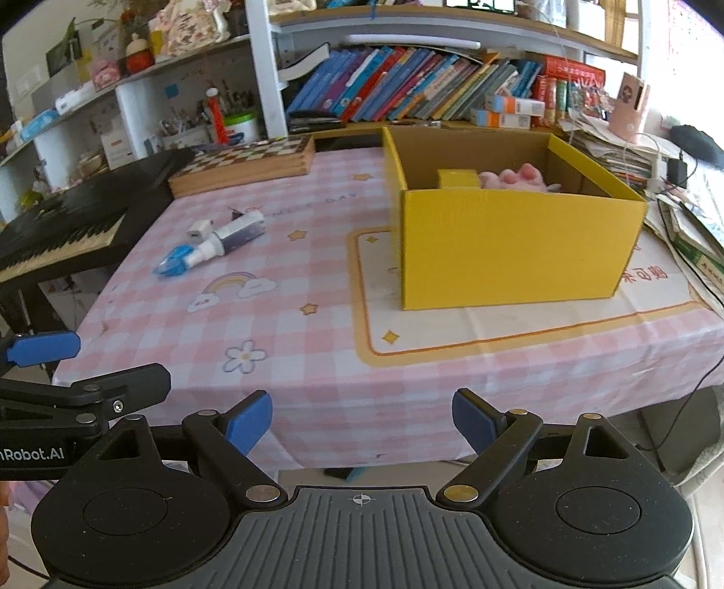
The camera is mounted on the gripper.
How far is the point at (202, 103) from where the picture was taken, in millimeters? In camera coordinates, the point at (202, 103) has a depth of 756 mm.
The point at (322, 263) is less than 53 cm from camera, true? Yep.
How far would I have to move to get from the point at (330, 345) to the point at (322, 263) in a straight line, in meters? distance from the point at (330, 345) to the point at (322, 263) is roughly 0.119 m
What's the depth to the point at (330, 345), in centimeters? The distance from the camera to the point at (330, 345) is 28.3 cm.
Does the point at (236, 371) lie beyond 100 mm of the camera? Yep.
